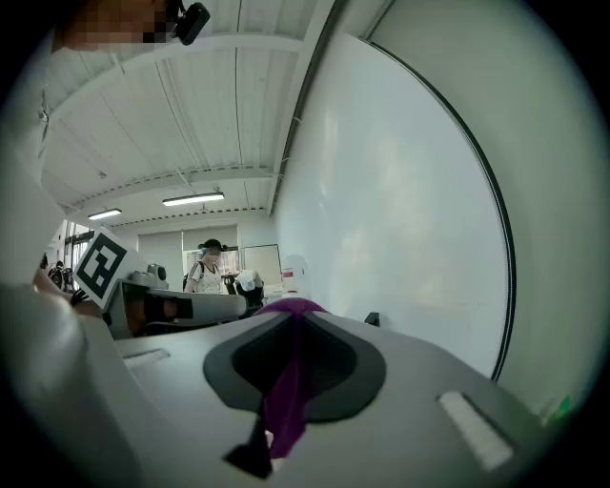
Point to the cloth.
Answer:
(286,390)

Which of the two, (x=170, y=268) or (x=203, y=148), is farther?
(x=170, y=268)

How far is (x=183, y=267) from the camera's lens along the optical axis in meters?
3.86

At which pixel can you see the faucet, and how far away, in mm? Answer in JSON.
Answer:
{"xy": [373, 320], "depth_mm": 541}

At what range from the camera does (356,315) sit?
2.619ft

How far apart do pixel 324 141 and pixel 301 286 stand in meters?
1.51

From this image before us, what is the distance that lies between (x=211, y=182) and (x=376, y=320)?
291.8 centimetres

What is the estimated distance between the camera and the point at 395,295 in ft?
1.72

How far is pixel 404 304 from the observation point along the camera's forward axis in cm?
47.8

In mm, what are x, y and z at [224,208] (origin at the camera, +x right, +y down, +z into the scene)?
(-2322, -1010, 3860)

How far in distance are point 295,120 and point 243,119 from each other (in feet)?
2.08

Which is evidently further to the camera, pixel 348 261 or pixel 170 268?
pixel 170 268

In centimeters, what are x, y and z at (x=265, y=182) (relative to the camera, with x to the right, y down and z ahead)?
(-82.0, -129.6, 291.2)

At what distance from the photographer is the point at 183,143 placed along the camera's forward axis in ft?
4.50

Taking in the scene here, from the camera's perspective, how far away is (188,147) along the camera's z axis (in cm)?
146.4

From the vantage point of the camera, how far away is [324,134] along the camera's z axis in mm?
909

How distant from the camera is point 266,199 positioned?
12.319 ft

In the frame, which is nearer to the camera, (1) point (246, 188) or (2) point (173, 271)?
(1) point (246, 188)

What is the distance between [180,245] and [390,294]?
5.56 meters
